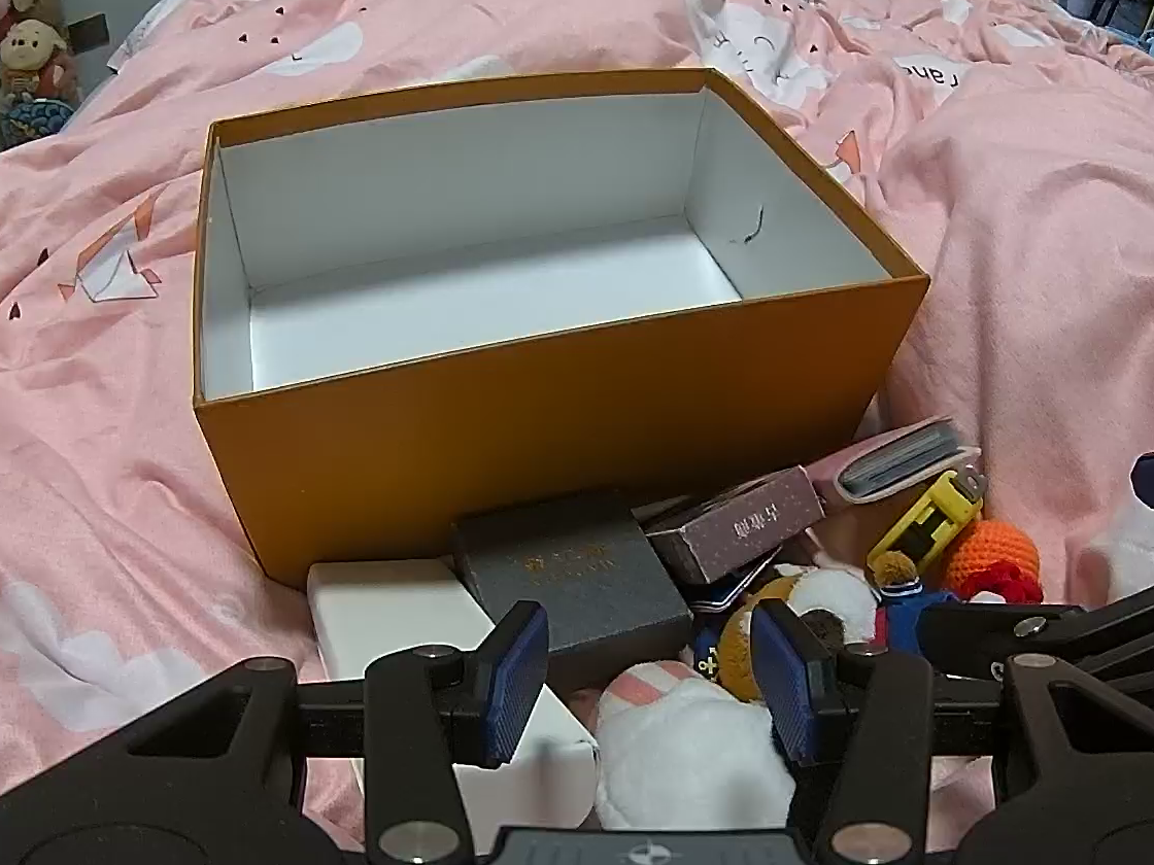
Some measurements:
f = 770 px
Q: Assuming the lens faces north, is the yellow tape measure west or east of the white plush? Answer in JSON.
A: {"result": "east"}
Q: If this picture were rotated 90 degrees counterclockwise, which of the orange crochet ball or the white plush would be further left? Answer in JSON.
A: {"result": "the orange crochet ball"}
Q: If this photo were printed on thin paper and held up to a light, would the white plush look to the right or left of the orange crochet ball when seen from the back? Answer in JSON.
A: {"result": "right"}
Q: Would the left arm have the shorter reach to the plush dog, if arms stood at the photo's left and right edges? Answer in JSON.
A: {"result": "no"}
